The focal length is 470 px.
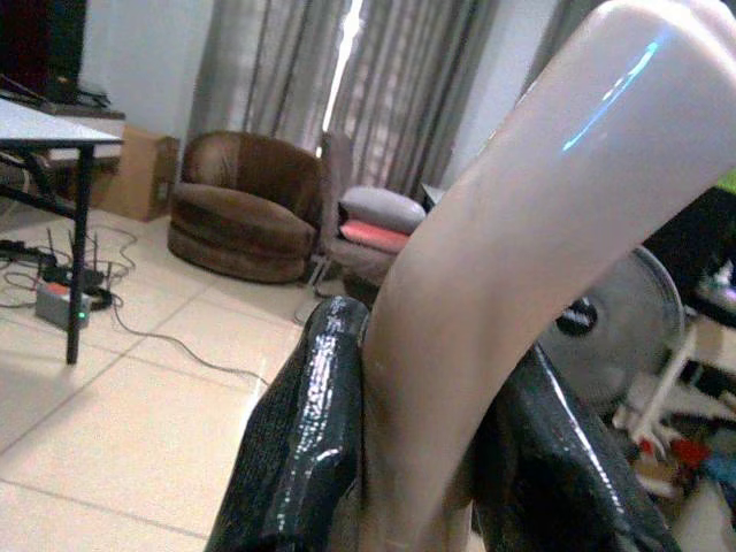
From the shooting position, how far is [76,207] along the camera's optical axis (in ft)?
3.739

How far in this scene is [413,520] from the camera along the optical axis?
7.1cm

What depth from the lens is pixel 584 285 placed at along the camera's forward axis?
2.44 inches

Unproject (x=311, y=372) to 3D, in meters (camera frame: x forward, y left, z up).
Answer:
(0.066, 0.008, -0.014)

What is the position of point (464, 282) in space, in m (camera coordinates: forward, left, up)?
(0.059, -0.012, -0.001)

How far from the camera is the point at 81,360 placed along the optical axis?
1317mm

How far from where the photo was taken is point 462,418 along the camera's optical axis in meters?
0.063

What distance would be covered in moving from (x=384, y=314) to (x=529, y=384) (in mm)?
22

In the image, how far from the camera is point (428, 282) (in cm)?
6.1

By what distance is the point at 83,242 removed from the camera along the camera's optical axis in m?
1.178

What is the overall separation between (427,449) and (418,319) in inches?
0.76

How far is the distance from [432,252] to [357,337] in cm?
2.1

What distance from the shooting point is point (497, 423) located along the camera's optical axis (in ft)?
0.201

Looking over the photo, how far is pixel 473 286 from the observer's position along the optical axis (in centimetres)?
5.9

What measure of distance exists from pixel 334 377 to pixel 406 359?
0.010m

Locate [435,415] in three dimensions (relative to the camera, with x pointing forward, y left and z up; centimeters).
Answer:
(6.3, -0.9, -2.0)

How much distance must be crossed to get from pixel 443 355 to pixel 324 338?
0.82 inches

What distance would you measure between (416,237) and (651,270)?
1140 millimetres
